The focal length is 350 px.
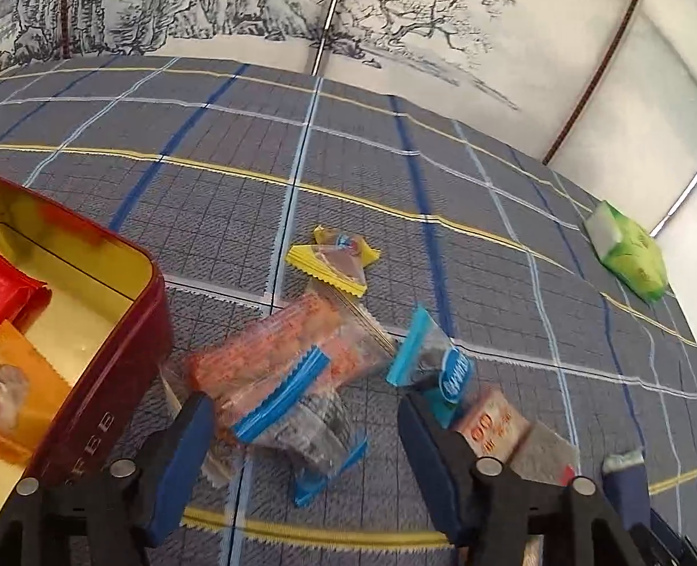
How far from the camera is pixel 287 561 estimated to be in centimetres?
10.4

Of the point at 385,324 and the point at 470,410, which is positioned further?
the point at 385,324

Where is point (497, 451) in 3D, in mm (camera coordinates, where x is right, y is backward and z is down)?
(70, -137, 75)

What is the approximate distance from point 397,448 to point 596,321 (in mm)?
257

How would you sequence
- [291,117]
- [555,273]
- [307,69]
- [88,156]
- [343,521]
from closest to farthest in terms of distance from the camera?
[343,521], [88,156], [555,273], [291,117], [307,69]

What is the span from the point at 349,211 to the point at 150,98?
0.826 ft

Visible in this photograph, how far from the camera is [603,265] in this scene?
36.2 cm

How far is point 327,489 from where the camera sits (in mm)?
128

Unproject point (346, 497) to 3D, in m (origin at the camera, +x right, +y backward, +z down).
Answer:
(0.001, -0.128, 0.090)

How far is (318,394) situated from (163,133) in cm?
25.5

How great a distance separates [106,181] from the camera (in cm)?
19.7

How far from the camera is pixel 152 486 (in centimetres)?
5.9

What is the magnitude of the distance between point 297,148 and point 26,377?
0.854 ft

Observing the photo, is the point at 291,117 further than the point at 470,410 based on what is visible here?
Yes

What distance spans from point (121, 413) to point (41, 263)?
4.37 inches

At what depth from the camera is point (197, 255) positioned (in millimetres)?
182

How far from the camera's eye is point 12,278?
12.0 centimetres

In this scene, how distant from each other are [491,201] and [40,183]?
40.4cm

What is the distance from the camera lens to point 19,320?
118 mm

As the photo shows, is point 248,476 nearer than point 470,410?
Yes

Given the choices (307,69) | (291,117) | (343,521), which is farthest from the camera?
(307,69)

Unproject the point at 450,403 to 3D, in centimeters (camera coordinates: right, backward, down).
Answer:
(5.0, -15.7, 5.7)

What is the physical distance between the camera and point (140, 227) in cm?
18.1
